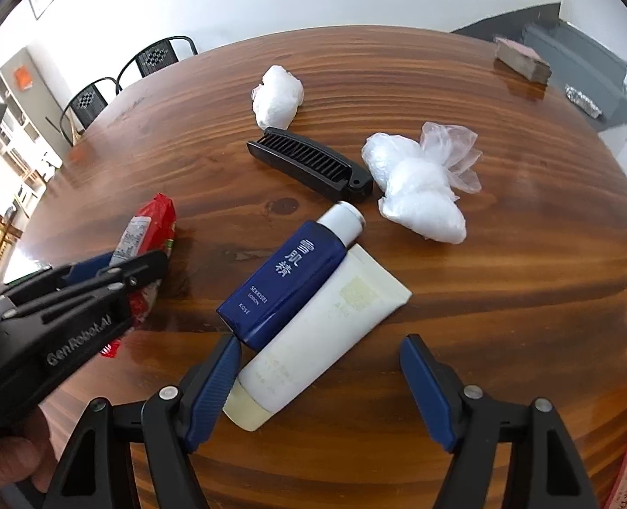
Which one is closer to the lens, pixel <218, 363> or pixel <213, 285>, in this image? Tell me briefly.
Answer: Of pixel <218, 363> and pixel <213, 285>, the lower depth value goes to pixel <218, 363>.
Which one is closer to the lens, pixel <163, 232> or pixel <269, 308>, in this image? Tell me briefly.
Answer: Of pixel <163, 232> and pixel <269, 308>, the lower depth value goes to pixel <269, 308>.
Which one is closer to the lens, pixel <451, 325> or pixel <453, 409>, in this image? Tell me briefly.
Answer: Of pixel <451, 325> and pixel <453, 409>, the lower depth value goes to pixel <453, 409>.
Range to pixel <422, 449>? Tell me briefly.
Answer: Along the camera's viewing axis, pixel <422, 449> is 0.093 m out.
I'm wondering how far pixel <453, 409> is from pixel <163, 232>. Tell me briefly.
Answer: The 3D distance between pixel <163, 232> and pixel <453, 409> comes to 0.181 m.
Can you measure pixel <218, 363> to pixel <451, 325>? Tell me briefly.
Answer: Taking depth into account, pixel <218, 363> and pixel <451, 325> are 0.109 m apart.
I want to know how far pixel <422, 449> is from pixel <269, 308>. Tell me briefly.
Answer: In the real scene, pixel <422, 449> and pixel <269, 308> are separated by 0.099 m, point to point.
